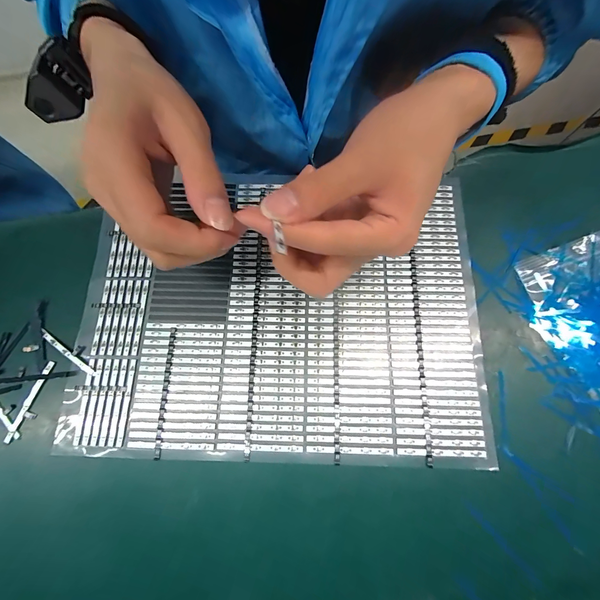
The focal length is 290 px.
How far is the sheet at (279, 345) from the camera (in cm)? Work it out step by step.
Edge pixels: (80, 323), (481, 337)
True span ≈ 31.7 cm
Span in the image = √((481 − 80)² + (337 − 323)²) = 401 px
Distance from the camera = focal length × true span ÷ span in the image = 290 × 31.7 ÷ 401 = 22.9 cm
